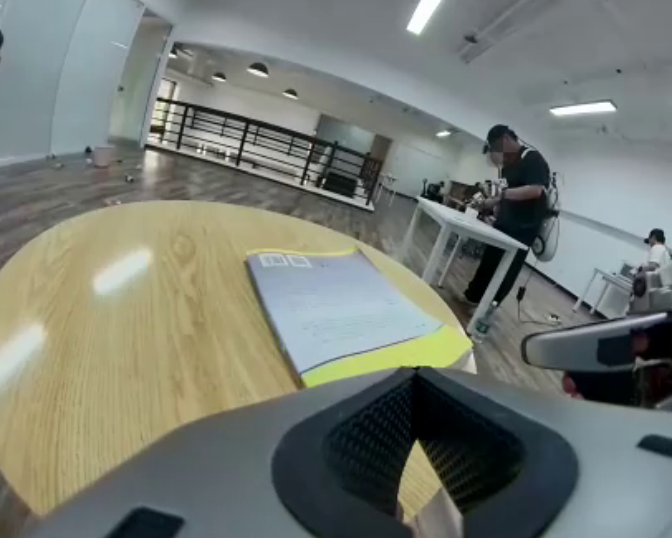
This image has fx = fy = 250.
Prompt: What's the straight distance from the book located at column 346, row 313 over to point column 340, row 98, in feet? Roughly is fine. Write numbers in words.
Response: Nineteen feet.

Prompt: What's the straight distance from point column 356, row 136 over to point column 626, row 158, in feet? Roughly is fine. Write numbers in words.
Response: Eighteen feet.

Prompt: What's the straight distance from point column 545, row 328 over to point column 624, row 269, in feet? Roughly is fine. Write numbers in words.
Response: Six feet.

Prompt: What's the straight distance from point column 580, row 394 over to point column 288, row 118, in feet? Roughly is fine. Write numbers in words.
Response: Twenty feet.

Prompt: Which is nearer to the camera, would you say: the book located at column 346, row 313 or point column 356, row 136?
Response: The book located at column 346, row 313.

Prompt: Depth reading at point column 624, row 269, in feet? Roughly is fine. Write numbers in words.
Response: Six feet.

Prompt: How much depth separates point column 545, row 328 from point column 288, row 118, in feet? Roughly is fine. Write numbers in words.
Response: Ten feet.

